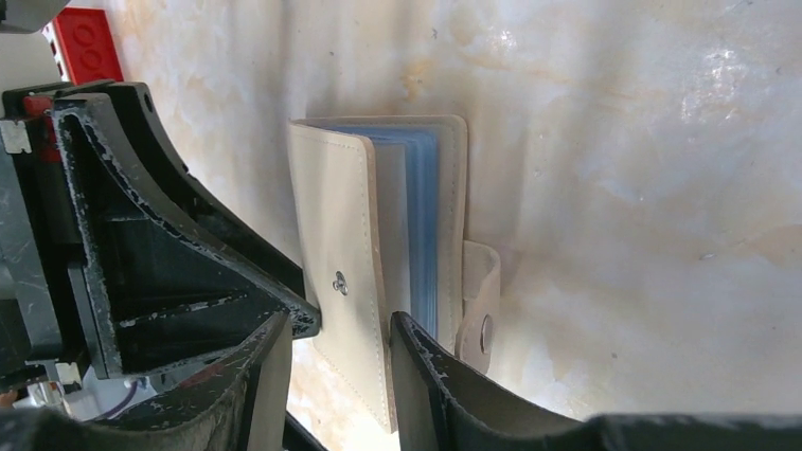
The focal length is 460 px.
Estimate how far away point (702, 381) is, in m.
0.12
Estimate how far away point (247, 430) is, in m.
0.08
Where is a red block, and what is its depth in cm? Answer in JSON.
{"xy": [79, 23], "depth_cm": 30.7}
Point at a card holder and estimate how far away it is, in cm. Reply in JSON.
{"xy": [370, 237], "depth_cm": 14.0}
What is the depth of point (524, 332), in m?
0.15
